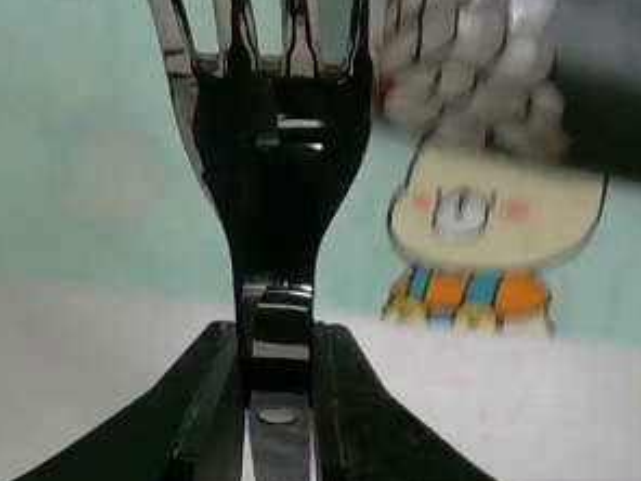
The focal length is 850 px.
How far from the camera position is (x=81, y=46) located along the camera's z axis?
0.787 ft

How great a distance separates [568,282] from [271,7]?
0.135 metres

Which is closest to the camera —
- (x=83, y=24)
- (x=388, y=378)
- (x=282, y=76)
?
(x=282, y=76)

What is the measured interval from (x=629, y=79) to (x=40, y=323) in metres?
0.196

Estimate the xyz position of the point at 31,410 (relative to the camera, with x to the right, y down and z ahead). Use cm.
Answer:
(-9.5, 5.6, 27.5)

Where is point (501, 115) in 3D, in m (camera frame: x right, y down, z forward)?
(0.052, -0.036, 0.247)

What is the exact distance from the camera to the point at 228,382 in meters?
0.115

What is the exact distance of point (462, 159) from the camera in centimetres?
26.8

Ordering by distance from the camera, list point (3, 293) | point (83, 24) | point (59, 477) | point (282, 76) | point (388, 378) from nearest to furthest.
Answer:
point (59, 477)
point (282, 76)
point (83, 24)
point (3, 293)
point (388, 378)

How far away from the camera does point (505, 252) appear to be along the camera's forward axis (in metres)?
0.281

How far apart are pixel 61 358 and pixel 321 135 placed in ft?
0.600

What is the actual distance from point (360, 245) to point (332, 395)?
168mm

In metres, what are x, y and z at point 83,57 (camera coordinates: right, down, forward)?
(-0.068, -0.052, 0.241)

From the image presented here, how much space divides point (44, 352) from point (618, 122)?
192 mm

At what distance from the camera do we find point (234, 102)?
114 millimetres

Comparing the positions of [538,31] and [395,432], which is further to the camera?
[538,31]

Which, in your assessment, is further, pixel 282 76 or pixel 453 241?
pixel 453 241

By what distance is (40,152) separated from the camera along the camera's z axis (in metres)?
0.248

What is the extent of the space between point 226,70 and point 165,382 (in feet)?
0.137

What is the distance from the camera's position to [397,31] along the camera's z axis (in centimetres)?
23.1

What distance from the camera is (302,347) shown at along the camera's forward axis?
13.3 centimetres

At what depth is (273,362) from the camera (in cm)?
13.4

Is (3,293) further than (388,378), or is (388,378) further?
(388,378)
